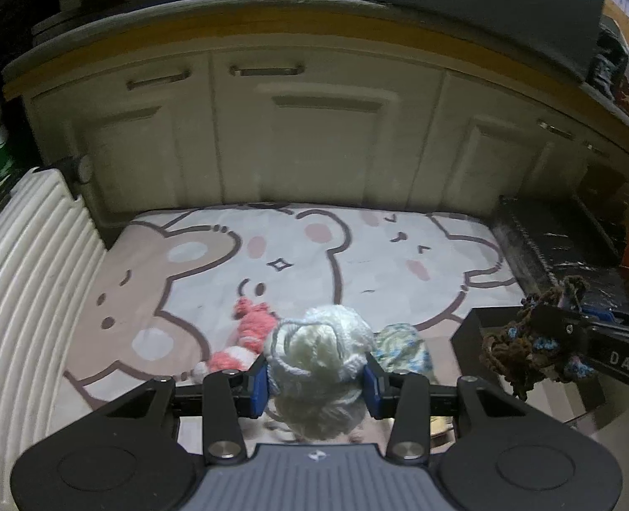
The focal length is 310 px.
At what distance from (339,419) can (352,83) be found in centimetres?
44.9

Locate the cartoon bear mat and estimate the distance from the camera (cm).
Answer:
[317,252], 49.0 cm

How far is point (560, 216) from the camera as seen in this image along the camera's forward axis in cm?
51.7

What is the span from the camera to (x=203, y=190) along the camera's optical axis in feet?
1.784

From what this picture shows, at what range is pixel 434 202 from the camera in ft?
1.940

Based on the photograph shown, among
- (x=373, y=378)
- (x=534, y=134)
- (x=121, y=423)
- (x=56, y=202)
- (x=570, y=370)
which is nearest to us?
(x=121, y=423)

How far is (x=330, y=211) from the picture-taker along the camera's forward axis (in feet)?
1.836

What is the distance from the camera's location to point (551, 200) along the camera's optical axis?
1.851 feet

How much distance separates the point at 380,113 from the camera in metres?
0.457

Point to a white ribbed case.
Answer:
(24, 294)

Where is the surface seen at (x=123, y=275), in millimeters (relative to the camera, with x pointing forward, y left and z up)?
(439, 309, -25)

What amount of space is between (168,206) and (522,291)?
686 millimetres

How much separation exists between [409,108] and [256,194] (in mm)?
308

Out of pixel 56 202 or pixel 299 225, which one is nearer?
pixel 56 202

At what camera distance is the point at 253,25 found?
322 millimetres

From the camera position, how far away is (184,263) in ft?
1.512

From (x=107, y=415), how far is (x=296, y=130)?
48.0 centimetres

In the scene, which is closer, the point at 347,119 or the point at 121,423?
the point at 121,423

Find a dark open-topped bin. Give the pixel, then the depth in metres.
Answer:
[476,328], 0.333 metres

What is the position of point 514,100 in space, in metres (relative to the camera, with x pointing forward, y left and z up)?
(0.419, -0.349, 0.285)
